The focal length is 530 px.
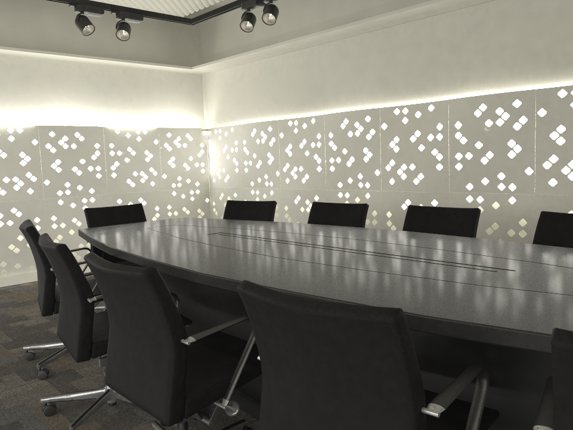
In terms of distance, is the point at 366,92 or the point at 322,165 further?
the point at 322,165

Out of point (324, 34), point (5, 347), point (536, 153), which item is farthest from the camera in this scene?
point (324, 34)

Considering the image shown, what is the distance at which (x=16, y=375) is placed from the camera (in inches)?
105

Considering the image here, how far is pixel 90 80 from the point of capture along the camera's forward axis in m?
5.11

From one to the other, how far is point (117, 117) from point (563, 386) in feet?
16.8

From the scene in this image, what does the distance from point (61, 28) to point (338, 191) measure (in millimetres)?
2982

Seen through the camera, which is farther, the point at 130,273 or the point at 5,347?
the point at 5,347

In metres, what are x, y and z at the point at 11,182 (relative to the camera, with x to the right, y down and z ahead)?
(-2.37, -0.28, 4.54)

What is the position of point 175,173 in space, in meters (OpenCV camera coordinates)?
(-1.19, -0.44, 5.65)

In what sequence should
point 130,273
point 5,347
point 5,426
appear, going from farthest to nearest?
point 5,347 > point 5,426 > point 130,273

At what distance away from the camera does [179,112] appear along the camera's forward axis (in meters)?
5.80

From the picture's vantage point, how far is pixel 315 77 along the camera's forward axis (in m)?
4.70

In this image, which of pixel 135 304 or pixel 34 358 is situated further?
pixel 34 358

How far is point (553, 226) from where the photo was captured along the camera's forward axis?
7.70ft

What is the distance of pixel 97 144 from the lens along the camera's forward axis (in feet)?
17.0

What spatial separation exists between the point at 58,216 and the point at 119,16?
6.87 ft

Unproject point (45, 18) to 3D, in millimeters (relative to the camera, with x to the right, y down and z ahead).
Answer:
(-2191, -1790, 4802)

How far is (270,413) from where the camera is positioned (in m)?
1.24

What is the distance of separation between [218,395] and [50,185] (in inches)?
151

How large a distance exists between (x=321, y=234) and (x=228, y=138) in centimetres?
324

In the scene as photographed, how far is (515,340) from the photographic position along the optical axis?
3.65 feet

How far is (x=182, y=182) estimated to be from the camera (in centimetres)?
572

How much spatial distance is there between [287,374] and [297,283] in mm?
438
